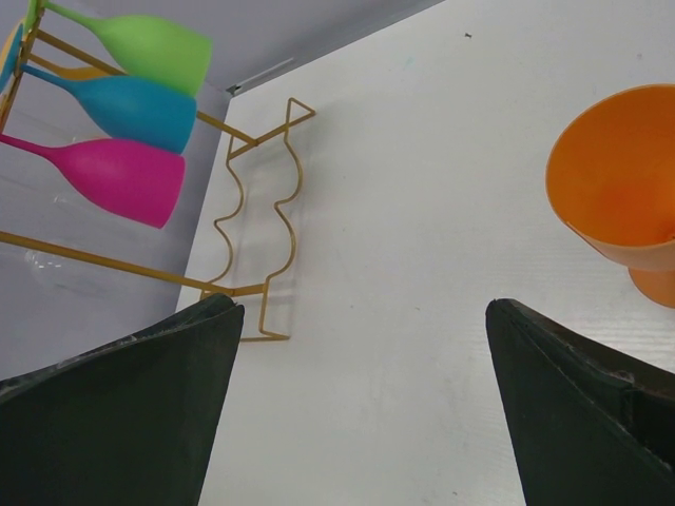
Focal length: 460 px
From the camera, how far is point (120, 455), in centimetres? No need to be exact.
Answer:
Point (120, 455) sits about 8 cm away.
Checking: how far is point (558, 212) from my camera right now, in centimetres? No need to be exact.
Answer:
Close to 22 cm.
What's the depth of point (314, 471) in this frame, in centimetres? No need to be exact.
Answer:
Depth: 50 cm.
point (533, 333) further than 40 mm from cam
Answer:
Yes.
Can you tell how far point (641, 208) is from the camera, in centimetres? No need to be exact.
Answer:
About 27 cm from the camera.
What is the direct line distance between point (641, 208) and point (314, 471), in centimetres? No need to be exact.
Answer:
About 41 cm, straight-line.
